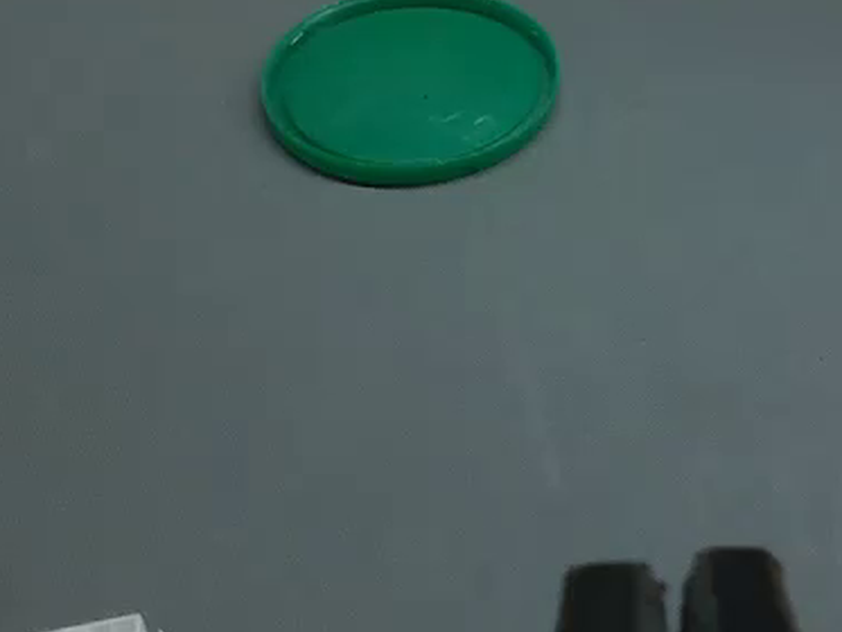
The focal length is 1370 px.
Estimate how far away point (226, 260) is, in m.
0.36
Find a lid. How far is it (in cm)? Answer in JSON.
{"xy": [409, 84], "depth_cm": 41.5}
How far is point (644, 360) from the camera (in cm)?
33.7
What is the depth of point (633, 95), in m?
0.42
